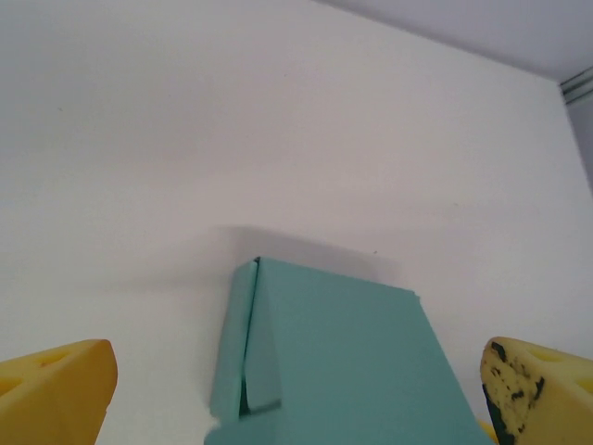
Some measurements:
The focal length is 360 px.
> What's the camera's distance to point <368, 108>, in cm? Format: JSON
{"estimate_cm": 39.2}
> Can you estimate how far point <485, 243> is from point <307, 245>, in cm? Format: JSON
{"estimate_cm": 23.9}
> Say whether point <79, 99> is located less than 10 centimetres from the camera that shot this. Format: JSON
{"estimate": false}
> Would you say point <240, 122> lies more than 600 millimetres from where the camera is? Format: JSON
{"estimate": false}
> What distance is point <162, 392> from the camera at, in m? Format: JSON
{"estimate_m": 0.237}
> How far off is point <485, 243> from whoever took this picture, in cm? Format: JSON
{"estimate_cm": 42.3}
